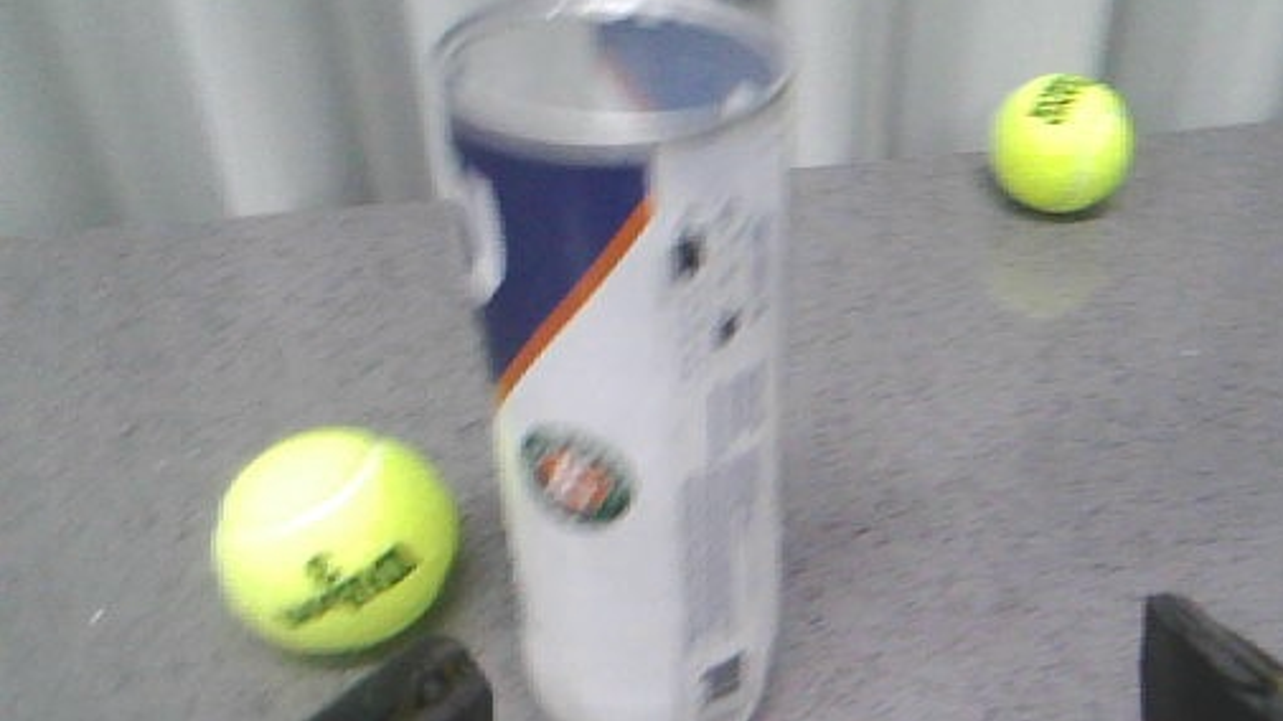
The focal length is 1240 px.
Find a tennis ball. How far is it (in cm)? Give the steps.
Location: (339, 524)
Edges: (297, 649), (369, 432)
Size in pixels = sqrt((369 - 297)**2 + (649 - 432)**2) = 229 px
Actual size ~ 6.6 cm
Depth = focal length * actual size / size in pixels = 1240 * 6.6 / 229 = 35.7 cm
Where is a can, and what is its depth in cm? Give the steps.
Location: (644, 542)
Edges: (492, 374), (781, 366)
Size in pixels = sqrt((781 - 492)**2 + (374 - 366)**2) = 289 px
Actual size ~ 6.5 cm
Depth = focal length * actual size / size in pixels = 1240 * 6.5 / 289 = 27.9 cm
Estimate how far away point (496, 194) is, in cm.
24.2
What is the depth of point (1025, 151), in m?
0.595
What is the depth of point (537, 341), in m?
0.262
